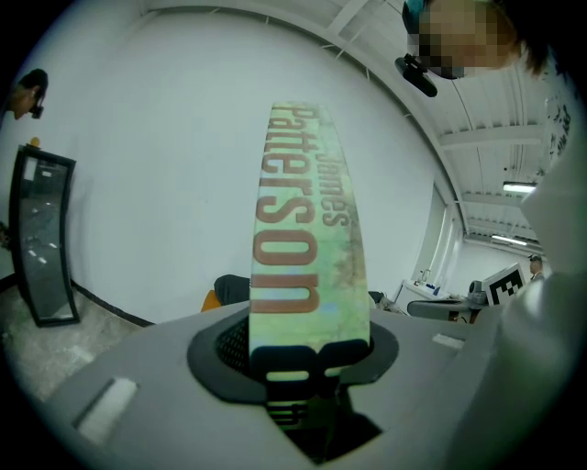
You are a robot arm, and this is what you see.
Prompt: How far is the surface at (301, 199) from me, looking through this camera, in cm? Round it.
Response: 8 centimeters

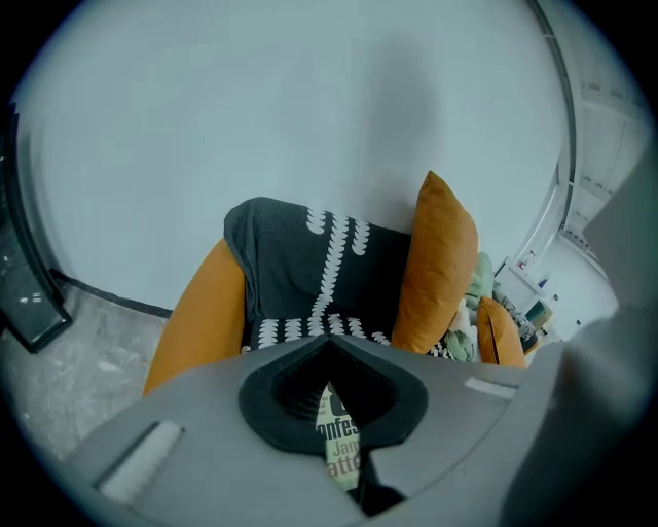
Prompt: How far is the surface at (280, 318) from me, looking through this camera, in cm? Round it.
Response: 40 centimeters

